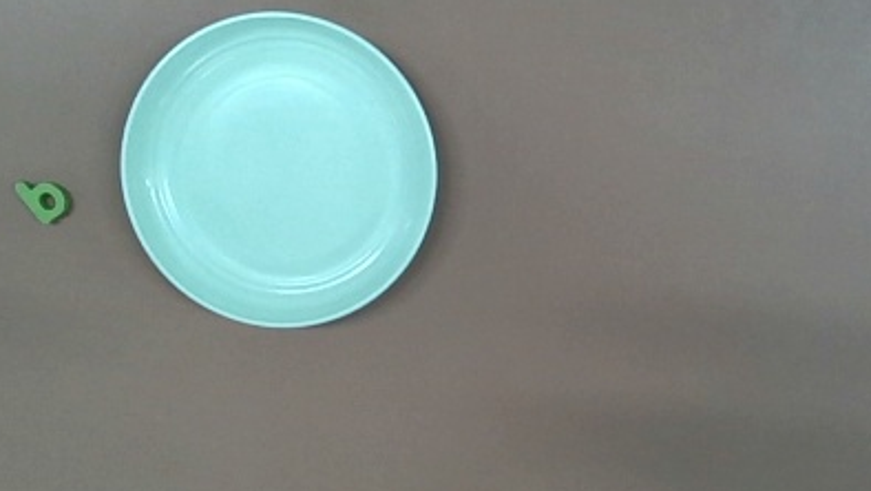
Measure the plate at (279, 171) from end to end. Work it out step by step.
Physical size: about 19.8 cm
Opposite edges: (122, 169), (436, 169)
Apparent size = 436 - 122 = 314 px
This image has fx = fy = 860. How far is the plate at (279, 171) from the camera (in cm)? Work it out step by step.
Depth = focal length * physical size / apparent size = 860 * 19.8 / 314 = 54.2 cm
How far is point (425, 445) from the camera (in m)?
0.600
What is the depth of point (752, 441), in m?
0.598
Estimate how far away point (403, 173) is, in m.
0.549
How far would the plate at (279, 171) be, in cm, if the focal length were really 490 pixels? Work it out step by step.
Depth = focal length * physical size / apparent size = 490 * 19.8 / 314 = 30.9 cm
